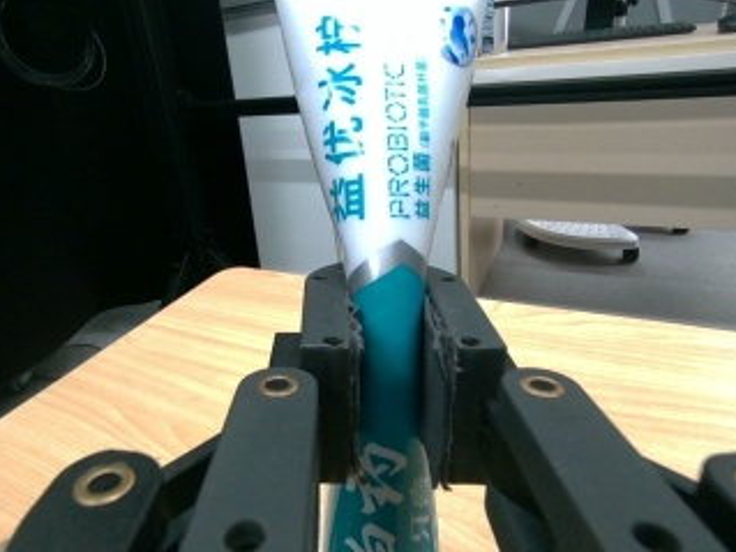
Measured from the camera, the toothpaste tube at x=391, y=333 is 9.1 cm away.
Measured from the camera, the spot at pixel x=538, y=181 is 132.0 cm away.
The spot at pixel x=215, y=192 lies at roughly 147.0 cm from the camera.
